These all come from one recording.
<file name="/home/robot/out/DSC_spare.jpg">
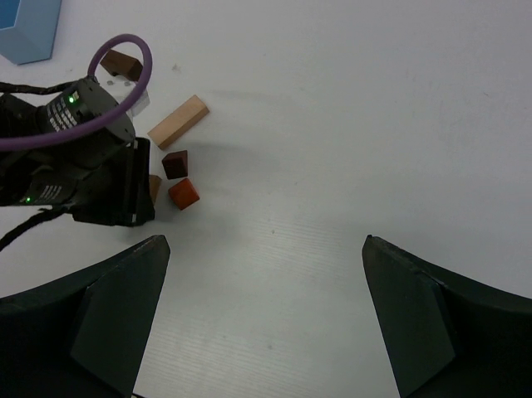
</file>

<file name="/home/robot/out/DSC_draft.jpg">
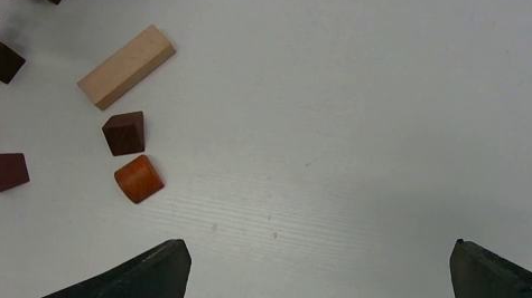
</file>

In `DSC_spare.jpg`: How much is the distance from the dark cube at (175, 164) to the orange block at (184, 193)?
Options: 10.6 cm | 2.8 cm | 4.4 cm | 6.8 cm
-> 4.4 cm
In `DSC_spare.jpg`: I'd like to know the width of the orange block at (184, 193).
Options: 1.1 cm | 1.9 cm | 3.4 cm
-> 3.4 cm
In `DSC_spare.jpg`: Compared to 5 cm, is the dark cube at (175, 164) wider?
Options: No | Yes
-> No
